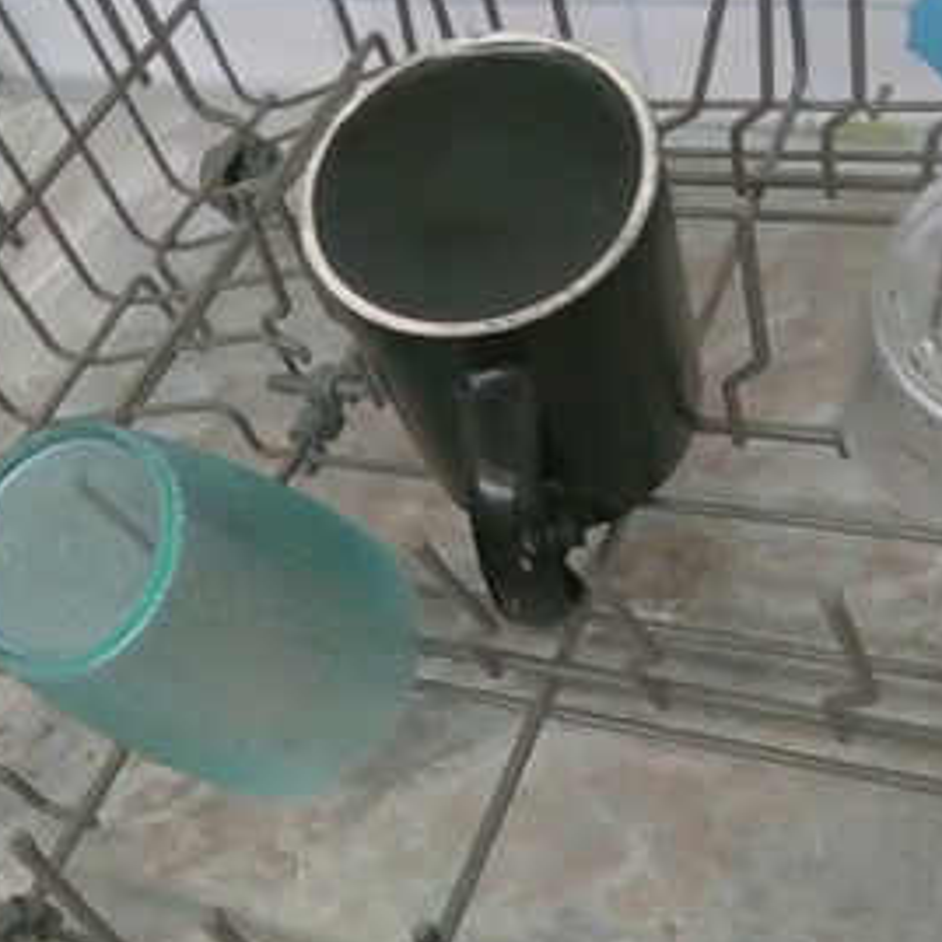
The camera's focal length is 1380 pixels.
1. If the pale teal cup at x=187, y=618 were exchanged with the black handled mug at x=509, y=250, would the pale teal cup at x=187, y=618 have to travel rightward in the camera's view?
Yes
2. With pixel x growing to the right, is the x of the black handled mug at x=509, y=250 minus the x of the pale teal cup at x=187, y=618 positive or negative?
Positive
